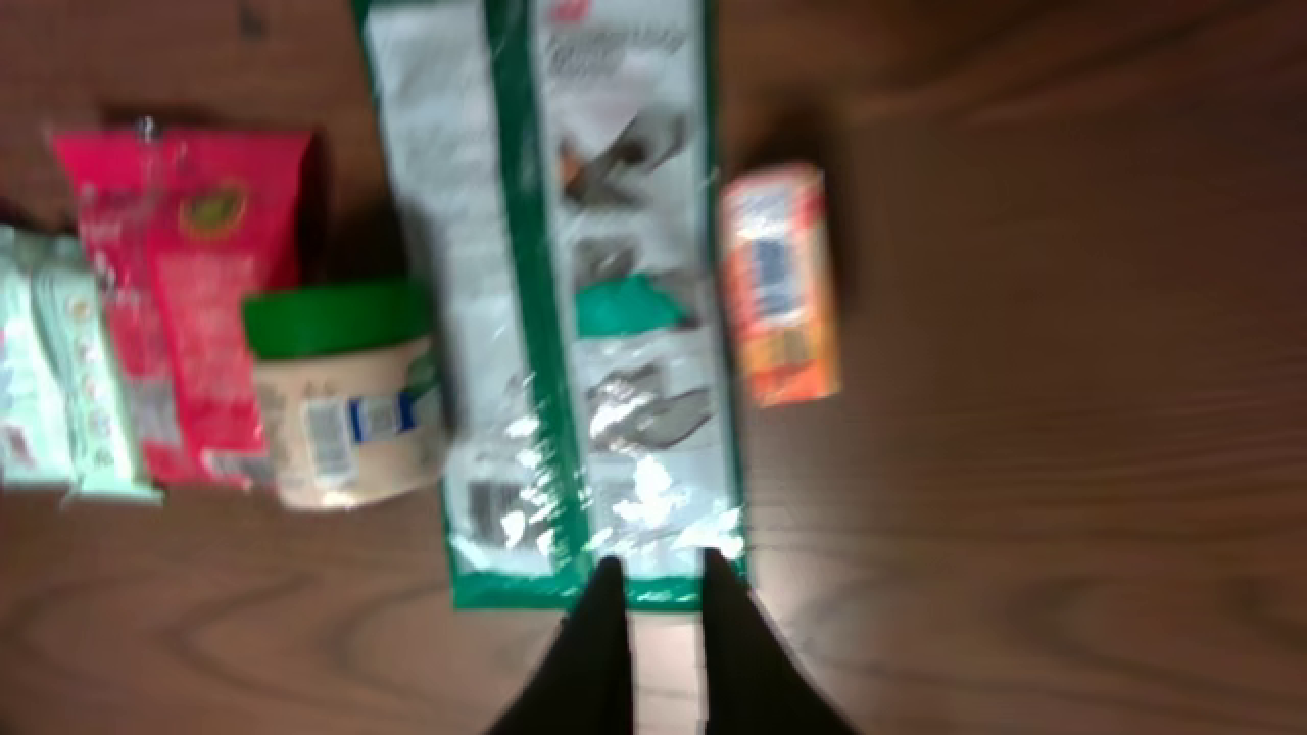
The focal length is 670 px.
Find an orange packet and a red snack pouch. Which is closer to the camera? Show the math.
Orange packet: at (772, 205), depth ~ 20.4 cm
Red snack pouch: at (188, 192), depth ~ 27.4 cm
Comparison: 20.4 < 27.4
Closer to the camera: orange packet
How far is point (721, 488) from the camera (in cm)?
27.4
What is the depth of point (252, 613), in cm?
34.5
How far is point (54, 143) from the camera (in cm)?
27.9
